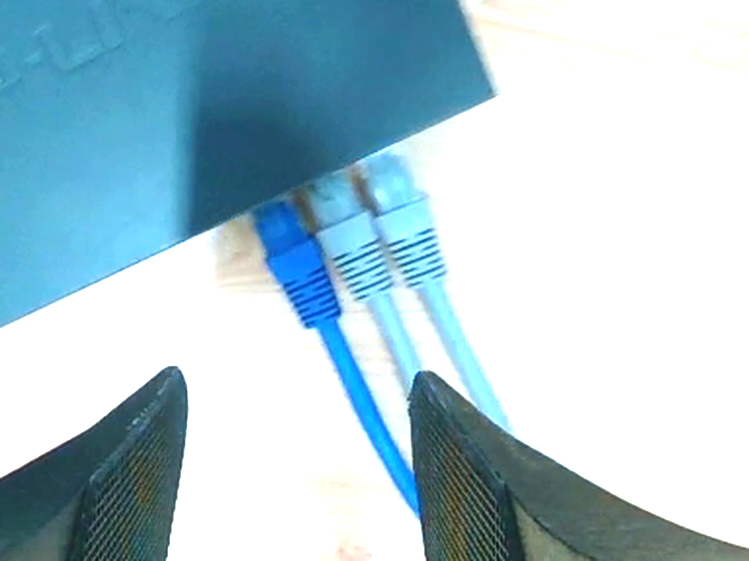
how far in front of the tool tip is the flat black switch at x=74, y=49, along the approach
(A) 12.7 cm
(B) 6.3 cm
B

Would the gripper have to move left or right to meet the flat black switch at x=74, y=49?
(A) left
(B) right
A

